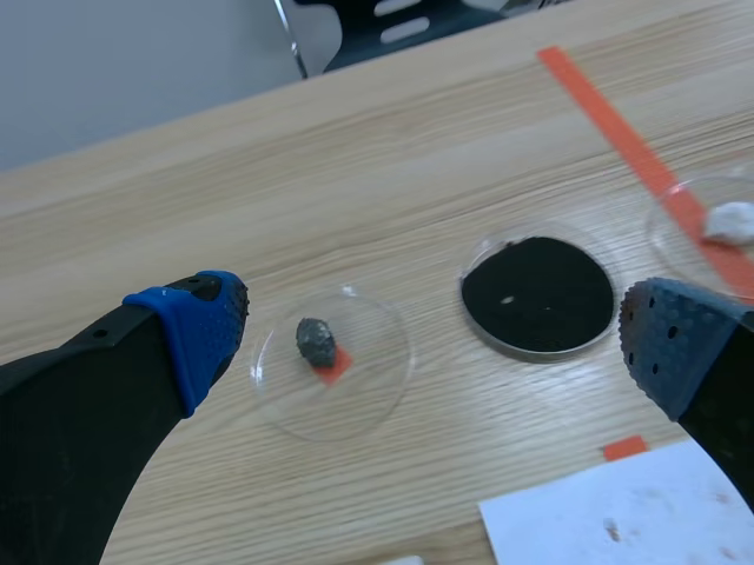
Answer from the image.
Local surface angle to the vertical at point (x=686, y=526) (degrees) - 89 degrees
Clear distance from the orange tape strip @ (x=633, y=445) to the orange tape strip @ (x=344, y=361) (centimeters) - 13.5 centimeters
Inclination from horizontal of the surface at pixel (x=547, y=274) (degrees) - 2 degrees
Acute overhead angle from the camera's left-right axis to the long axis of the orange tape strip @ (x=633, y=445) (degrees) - 13 degrees
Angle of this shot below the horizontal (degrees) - 53 degrees
